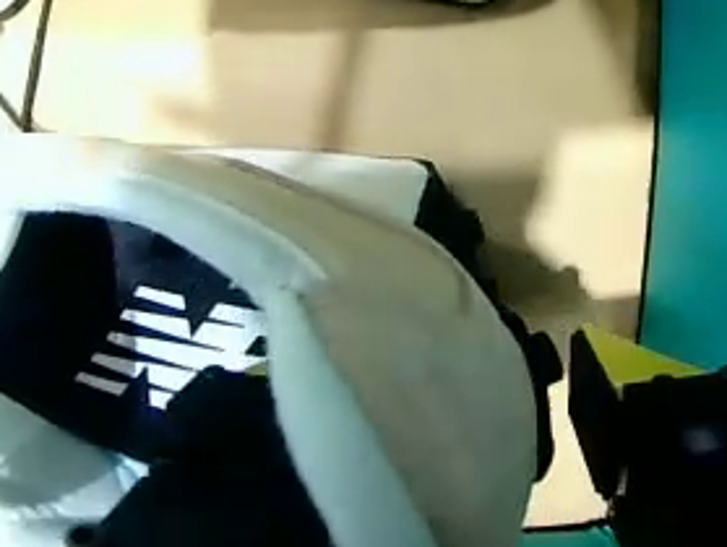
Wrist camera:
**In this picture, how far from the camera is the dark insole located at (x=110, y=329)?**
12.8 cm

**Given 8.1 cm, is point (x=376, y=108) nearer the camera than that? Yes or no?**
no

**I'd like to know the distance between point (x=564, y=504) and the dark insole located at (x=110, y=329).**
14.9 cm

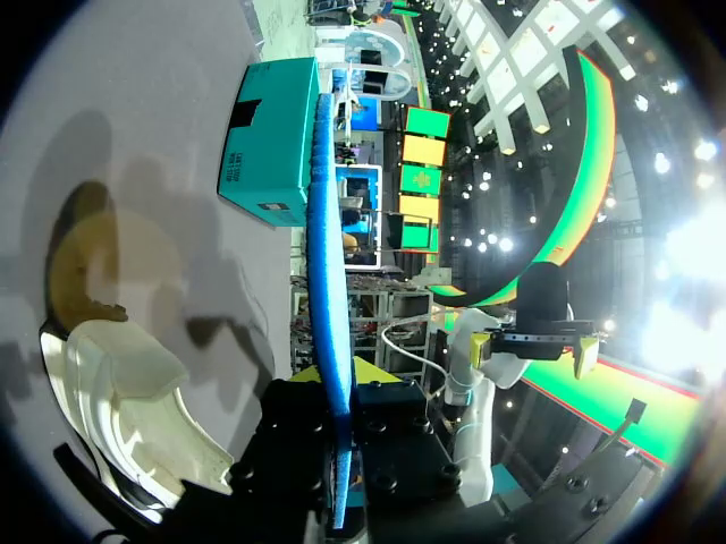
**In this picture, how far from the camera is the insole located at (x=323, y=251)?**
5.8 cm

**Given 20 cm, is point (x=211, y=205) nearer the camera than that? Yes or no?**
no

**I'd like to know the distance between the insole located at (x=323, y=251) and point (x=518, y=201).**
559.7 cm

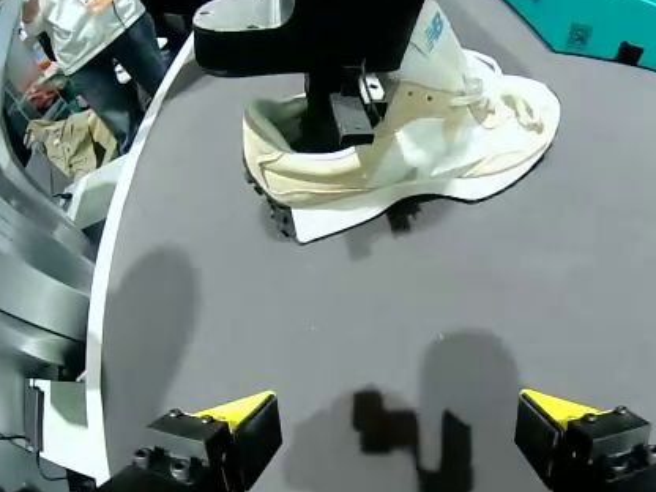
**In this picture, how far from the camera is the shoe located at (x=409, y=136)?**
21.9 cm

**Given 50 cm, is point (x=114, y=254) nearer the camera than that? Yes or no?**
yes

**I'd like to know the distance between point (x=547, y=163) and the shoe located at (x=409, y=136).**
16.9 cm

